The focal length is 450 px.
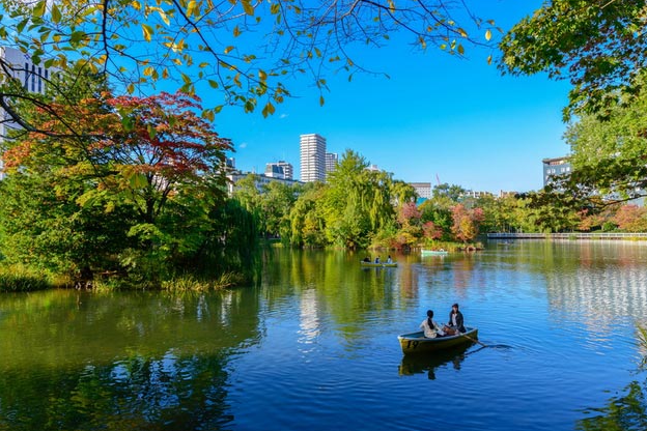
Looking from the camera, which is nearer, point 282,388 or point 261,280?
point 282,388

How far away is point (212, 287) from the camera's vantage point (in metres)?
21.6

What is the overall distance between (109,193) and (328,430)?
15.4m

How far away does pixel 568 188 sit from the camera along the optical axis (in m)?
7.48

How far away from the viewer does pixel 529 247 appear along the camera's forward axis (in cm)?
5908

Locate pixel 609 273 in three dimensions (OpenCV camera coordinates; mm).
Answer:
(18132, 3659, 28952)

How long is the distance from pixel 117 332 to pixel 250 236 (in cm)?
1027

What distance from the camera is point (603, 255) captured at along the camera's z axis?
1734 inches

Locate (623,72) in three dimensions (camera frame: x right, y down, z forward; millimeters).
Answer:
(4681, -2243, 7079)

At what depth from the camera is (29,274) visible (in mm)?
21203

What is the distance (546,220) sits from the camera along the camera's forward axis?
7452mm

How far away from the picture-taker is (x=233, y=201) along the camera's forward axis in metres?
23.2

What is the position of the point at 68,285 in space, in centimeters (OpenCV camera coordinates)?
(-1254, 344, 2194)

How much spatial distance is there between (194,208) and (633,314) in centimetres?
1844

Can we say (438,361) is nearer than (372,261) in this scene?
Yes

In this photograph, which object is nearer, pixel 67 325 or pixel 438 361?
pixel 438 361

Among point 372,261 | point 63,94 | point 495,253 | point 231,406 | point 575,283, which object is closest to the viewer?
point 63,94

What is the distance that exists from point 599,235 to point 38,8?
8818cm

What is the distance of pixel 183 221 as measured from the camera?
70.3 ft

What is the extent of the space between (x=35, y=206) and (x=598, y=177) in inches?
862

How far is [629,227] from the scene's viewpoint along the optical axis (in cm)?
7553

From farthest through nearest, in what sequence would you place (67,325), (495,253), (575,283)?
(495,253), (575,283), (67,325)

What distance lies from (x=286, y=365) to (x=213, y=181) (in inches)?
498
